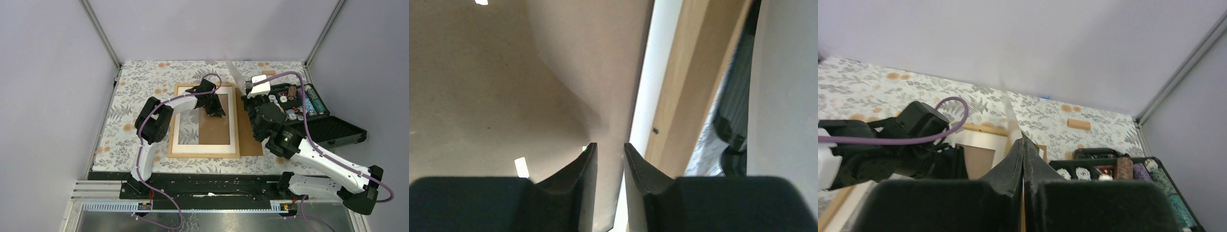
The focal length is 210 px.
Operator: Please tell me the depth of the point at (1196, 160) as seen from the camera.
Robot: 549 millimeters
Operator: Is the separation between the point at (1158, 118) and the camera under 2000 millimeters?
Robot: yes
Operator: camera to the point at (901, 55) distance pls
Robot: 693 millimeters
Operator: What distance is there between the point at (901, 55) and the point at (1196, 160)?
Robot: 940 millimeters
